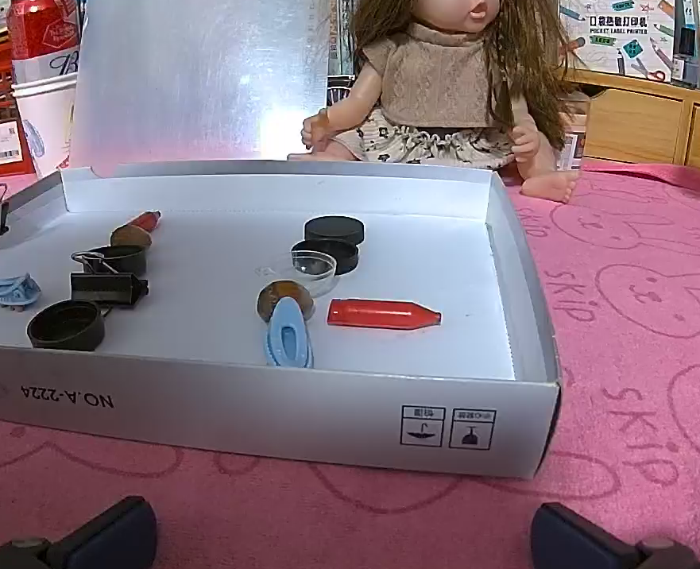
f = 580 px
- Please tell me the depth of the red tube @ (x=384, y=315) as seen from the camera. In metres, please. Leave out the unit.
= 0.243
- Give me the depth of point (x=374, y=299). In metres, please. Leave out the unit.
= 0.269
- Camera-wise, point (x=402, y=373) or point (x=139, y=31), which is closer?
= point (x=402, y=373)
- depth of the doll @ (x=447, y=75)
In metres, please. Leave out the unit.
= 0.443
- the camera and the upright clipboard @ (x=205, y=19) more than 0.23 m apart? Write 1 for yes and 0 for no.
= 1
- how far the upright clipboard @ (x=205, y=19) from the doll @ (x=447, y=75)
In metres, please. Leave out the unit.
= 0.216
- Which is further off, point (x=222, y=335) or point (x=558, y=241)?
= point (x=558, y=241)
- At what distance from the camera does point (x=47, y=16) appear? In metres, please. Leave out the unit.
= 0.430
